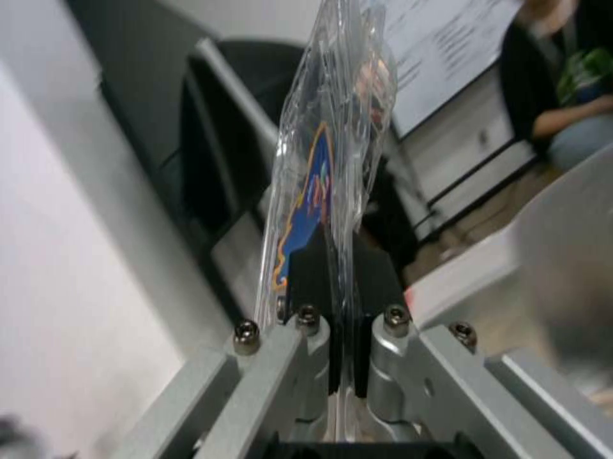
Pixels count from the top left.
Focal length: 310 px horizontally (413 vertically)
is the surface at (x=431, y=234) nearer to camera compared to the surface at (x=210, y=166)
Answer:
No.
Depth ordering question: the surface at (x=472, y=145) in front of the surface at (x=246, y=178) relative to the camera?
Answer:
No.
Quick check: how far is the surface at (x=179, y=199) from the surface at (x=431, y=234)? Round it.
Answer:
214 centimeters.
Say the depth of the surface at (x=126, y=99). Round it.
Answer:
70 centimeters.
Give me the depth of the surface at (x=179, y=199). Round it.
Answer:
74 centimeters.
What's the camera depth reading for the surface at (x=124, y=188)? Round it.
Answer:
78 centimeters.
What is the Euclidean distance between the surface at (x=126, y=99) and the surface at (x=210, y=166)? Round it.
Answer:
23 centimeters.
